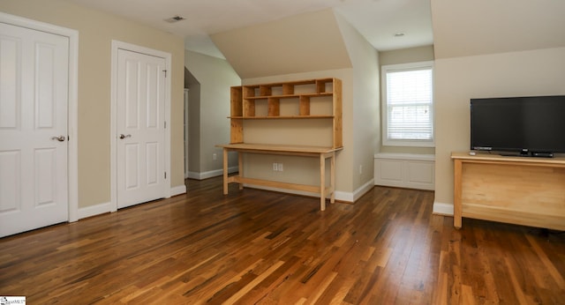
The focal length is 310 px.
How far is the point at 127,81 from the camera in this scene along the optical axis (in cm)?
407

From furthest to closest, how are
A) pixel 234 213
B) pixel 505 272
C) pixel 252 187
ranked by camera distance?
1. pixel 252 187
2. pixel 234 213
3. pixel 505 272

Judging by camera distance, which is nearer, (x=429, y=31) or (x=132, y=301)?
(x=132, y=301)

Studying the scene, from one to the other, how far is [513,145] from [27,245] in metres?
4.83

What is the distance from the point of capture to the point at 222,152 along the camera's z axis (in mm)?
6801

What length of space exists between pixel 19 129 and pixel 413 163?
543cm

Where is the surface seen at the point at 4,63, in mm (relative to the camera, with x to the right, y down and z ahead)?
(-2674, -863, 3006)

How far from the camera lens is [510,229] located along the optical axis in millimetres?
3334

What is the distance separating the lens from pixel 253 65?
5.07 meters

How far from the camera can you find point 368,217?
379cm

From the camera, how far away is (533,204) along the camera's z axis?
3.29m

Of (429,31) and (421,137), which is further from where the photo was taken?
(421,137)

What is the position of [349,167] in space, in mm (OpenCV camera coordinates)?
(978, 227, 4578)

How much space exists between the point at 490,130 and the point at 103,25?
15.2ft

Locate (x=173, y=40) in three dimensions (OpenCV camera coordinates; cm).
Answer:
(-163, -169, 468)

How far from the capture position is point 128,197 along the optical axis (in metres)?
4.15

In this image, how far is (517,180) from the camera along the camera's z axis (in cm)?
336

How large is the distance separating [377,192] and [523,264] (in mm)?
2746

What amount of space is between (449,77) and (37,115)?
4597mm

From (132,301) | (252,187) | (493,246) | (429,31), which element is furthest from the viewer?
(252,187)

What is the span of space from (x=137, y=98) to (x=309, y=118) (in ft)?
8.03

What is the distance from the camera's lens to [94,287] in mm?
2105

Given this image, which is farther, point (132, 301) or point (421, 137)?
point (421, 137)
